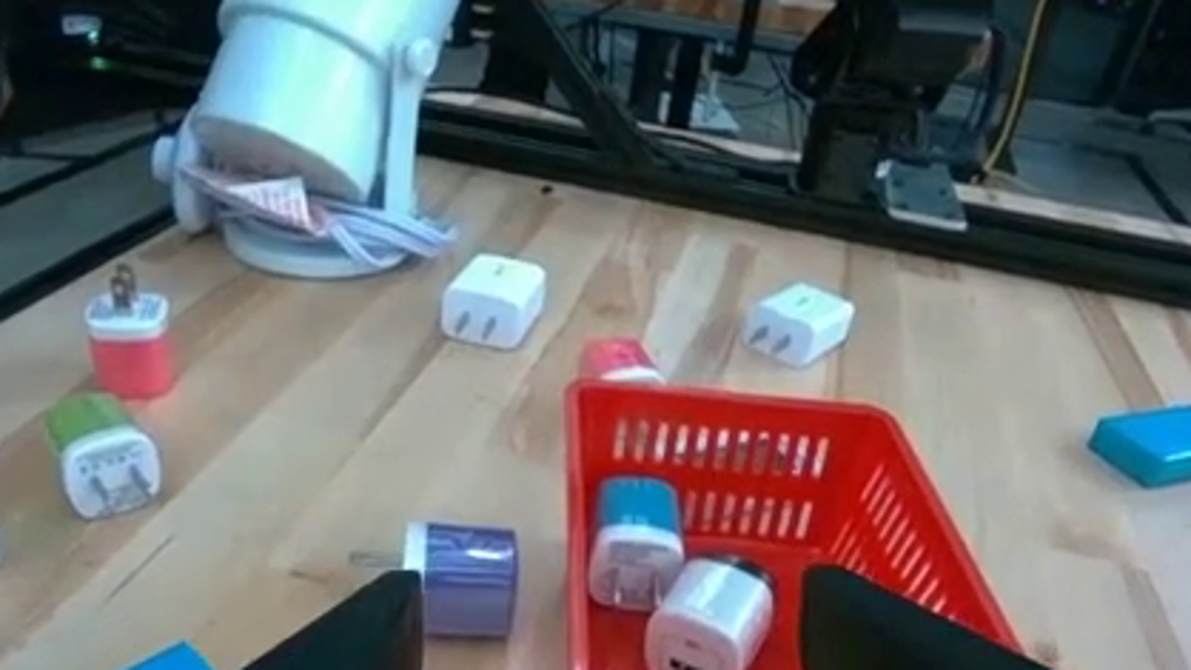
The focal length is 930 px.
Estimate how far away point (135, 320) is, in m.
0.365
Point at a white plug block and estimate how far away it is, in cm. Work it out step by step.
Position in the image: (497, 292)
Edge pixels: (445, 291), (539, 312)
Size in the image = sqrt((539 - 445)^2 + (312 - 291)^2) = 96 px
Actual size ≈ 4.6 cm
Depth = focal length * actual size / size in the image = 930 * 4.6 / 96 = 44.6 cm
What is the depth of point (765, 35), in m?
1.463
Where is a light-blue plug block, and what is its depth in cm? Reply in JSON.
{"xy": [1172, 443], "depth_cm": 40.7}
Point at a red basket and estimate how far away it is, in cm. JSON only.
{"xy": [799, 480], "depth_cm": 33.0}
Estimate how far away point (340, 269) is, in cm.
48.1
